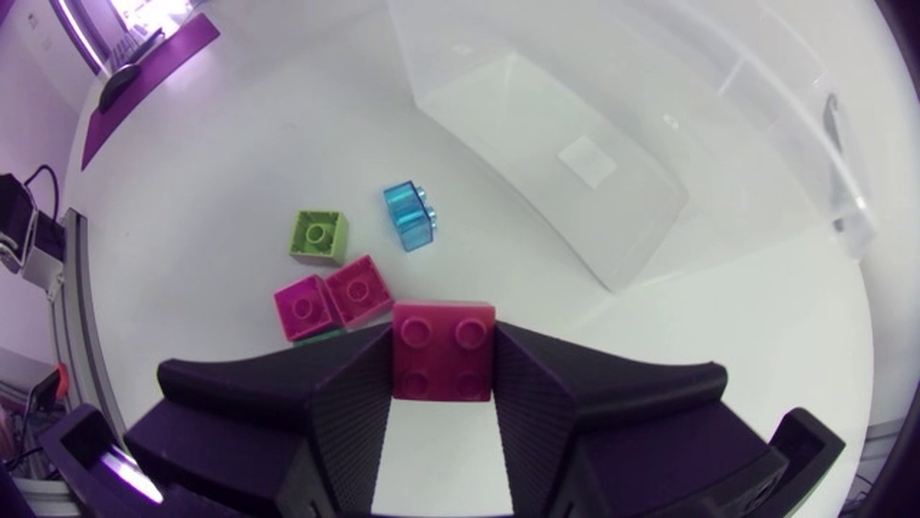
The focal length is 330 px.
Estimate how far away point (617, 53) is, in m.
0.307
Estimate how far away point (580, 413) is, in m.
0.038
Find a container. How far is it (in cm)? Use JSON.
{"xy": [650, 112], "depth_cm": 26.7}
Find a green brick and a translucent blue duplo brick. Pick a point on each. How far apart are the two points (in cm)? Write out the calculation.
Green brick: pixel (321, 225), depth ≈ 20.9 cm
Translucent blue duplo brick: pixel (413, 216), depth ≈ 19.0 cm
Offset in the image plane ≈ 6.5 cm
Depth offset = 20.9 − 19.0 = 1.9 cm
Distance = √(offset in the image plane² + depth offset²) = √(6.5² + 1.9²) = 6.8 cm
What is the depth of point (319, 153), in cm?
24.7
